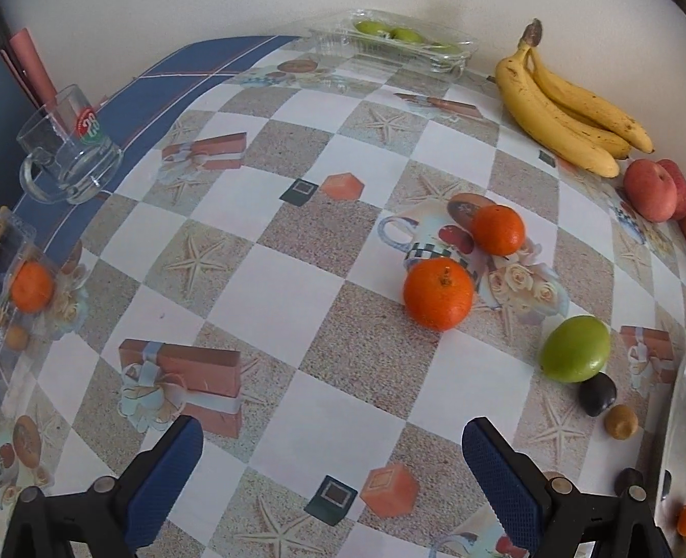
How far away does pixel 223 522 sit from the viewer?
0.126 metres

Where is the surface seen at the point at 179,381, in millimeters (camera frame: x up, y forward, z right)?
(-60, 164, -100)

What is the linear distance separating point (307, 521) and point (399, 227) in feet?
0.624

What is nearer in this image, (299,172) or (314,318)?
(314,318)

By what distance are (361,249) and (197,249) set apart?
0.115m

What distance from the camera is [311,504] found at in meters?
0.133

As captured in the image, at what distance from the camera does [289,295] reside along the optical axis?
18.9 centimetres

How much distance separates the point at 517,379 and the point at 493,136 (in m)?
0.227

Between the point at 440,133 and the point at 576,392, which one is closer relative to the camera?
the point at 576,392

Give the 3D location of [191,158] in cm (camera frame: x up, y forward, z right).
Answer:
(11.7, 25.4, -13.7)

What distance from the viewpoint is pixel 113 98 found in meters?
0.368

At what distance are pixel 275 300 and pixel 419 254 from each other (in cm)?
9.7

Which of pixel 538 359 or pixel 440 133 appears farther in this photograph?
pixel 440 133

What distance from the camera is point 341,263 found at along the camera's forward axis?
0.655 ft

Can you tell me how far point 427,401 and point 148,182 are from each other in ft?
0.959

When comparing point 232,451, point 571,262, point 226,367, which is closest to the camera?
point 232,451

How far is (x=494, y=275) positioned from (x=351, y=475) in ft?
0.507

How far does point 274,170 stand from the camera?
0.239m

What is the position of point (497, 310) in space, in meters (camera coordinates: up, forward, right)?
(-0.018, 0.185, 0.100)

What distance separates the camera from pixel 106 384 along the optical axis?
0.529ft

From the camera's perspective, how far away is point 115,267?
203 millimetres

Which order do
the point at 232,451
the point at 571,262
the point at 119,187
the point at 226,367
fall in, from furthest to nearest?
1. the point at 119,187
2. the point at 571,262
3. the point at 226,367
4. the point at 232,451

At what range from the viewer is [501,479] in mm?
70
